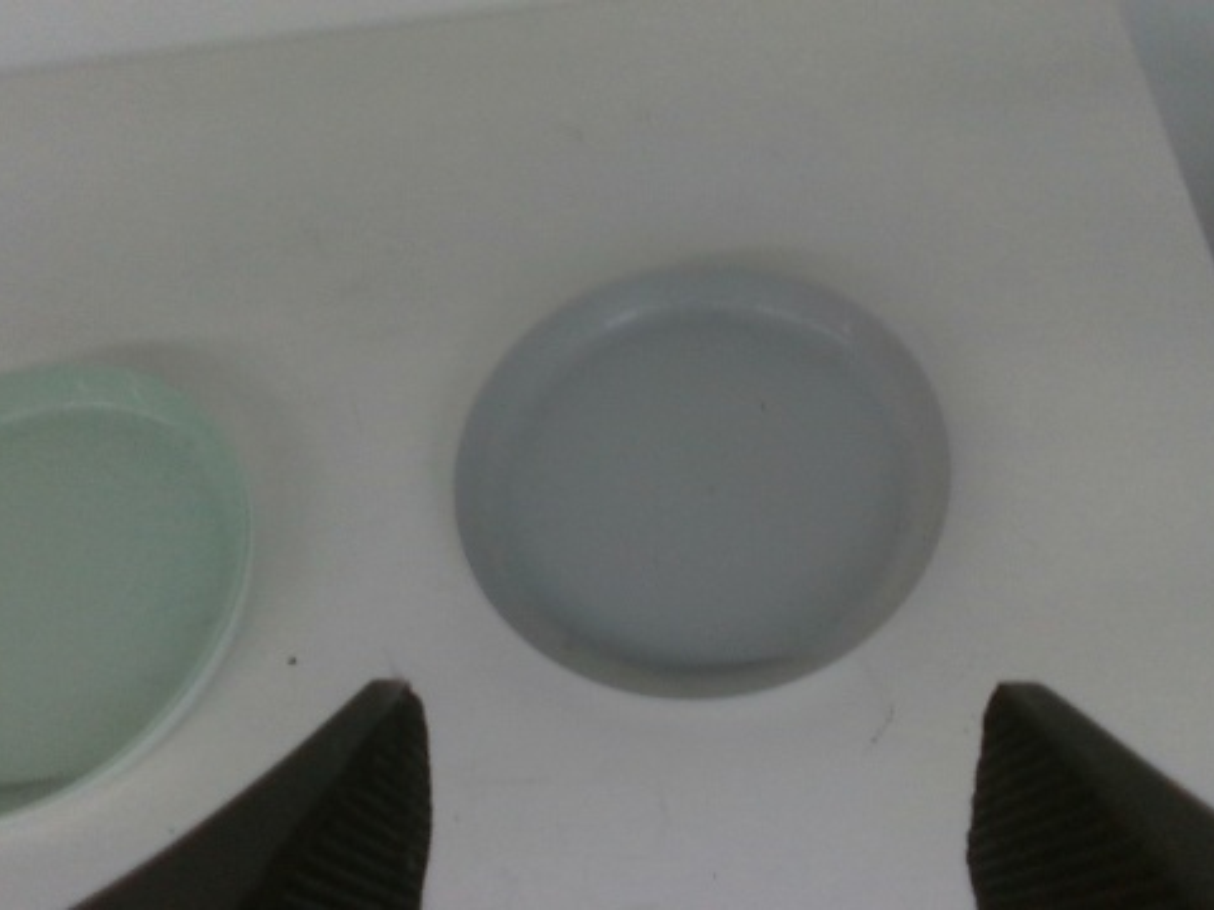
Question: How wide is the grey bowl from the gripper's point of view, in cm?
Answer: 18.4 cm

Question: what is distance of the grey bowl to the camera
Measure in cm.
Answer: 44.0 cm

